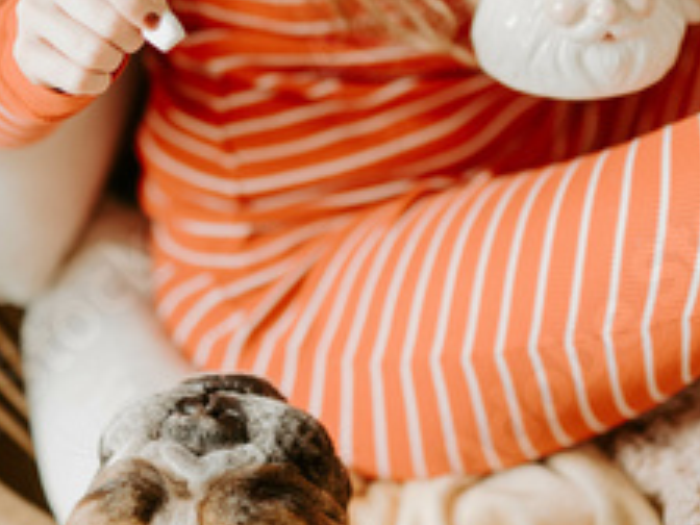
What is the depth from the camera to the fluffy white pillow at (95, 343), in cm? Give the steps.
Edge pixels: (110, 204), (60, 522)
Actual span parallel to the image plane ≈ 22.9 cm
Span in pixels = √((110 − 60)² + (522 − 204)²) = 322 px
Focal length ≈ 1630 px
Distance from the camera = focal length × actual span / span in pixels = 1630 × 22.9 / 322 = 115.9 cm
